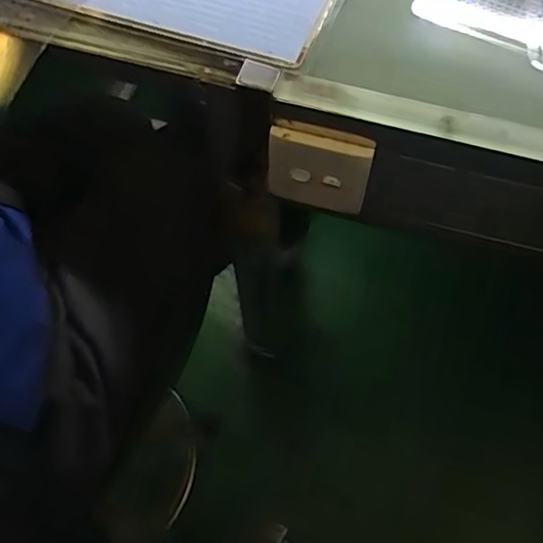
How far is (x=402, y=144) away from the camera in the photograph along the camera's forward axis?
1.390ft

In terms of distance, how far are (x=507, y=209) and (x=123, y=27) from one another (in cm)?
35.7

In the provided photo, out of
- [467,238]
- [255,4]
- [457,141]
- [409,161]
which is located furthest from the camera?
[255,4]

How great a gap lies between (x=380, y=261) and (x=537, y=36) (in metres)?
0.646

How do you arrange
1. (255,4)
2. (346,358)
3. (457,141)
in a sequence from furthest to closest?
(346,358)
(255,4)
(457,141)

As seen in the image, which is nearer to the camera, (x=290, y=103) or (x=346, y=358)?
(x=290, y=103)

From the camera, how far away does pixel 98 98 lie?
19.74 inches

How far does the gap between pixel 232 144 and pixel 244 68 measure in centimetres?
9.7

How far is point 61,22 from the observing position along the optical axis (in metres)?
0.458

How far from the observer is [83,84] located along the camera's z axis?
1.615ft

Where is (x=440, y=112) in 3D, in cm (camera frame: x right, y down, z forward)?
(12.9, -12.1, 40.1)

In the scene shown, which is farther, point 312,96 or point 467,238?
point 467,238

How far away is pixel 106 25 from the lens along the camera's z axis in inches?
17.82

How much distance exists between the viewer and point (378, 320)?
51.85 inches

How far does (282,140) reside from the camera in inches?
17.61

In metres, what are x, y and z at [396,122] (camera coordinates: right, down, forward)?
(0.094, -0.113, 0.402)

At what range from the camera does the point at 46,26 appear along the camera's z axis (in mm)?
455

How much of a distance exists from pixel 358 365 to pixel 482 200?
0.884m

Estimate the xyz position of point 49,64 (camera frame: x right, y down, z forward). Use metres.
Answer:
(-0.189, -0.177, 0.474)

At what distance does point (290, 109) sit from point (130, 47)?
5.60 inches

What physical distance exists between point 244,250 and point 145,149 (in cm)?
22.4

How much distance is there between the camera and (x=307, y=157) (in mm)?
453

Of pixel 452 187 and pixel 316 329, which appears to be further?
pixel 316 329
